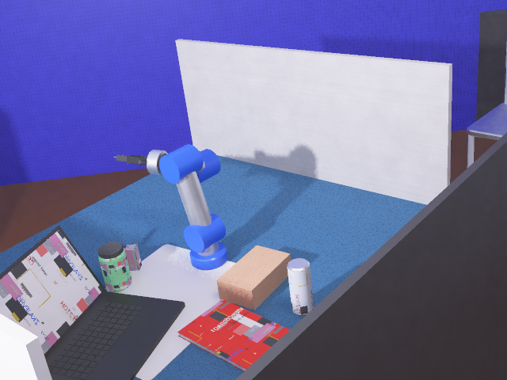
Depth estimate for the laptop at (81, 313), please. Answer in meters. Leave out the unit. 1.63
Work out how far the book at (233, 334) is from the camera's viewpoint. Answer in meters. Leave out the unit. 1.50
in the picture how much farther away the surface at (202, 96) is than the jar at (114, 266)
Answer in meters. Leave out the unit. 0.72
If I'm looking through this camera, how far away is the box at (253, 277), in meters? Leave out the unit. 1.61
